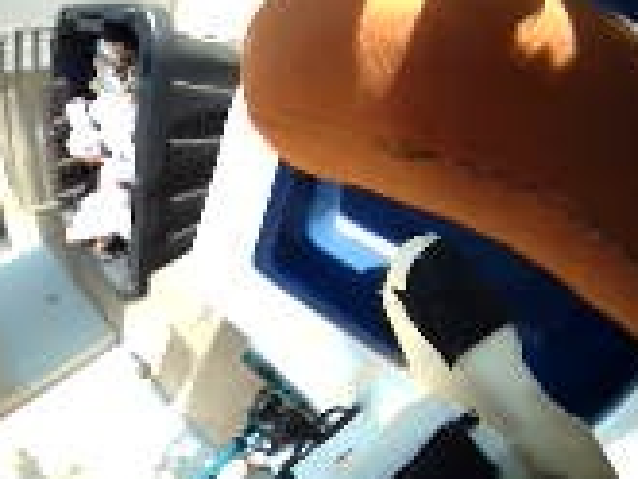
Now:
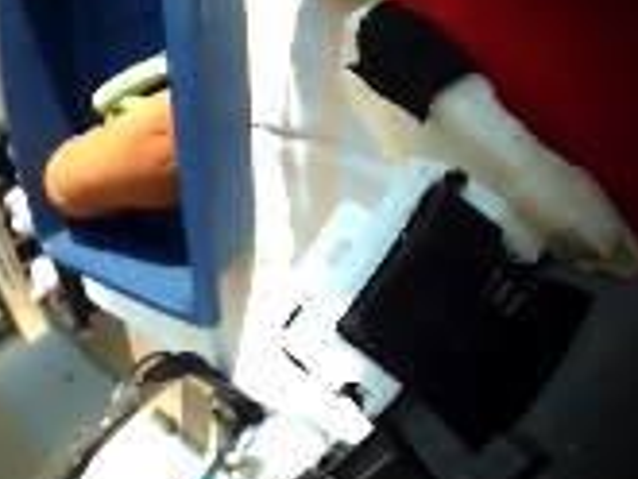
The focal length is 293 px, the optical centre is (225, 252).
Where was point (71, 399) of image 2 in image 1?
[52, 323]
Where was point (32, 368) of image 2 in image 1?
[16, 281]
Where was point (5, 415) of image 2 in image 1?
out of view
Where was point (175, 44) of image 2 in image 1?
moved
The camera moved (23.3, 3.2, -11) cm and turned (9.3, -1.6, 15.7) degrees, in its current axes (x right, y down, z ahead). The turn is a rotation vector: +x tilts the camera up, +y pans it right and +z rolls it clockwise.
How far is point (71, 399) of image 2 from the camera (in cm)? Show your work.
Match in image 1: (52, 323)
Lens distortion: too large to triangulate
Depth ≈ 300.1 cm
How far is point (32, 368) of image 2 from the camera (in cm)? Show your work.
Match in image 1: (16, 281)
Lens distortion: too large to triangulate
Depth ≈ 332.2 cm
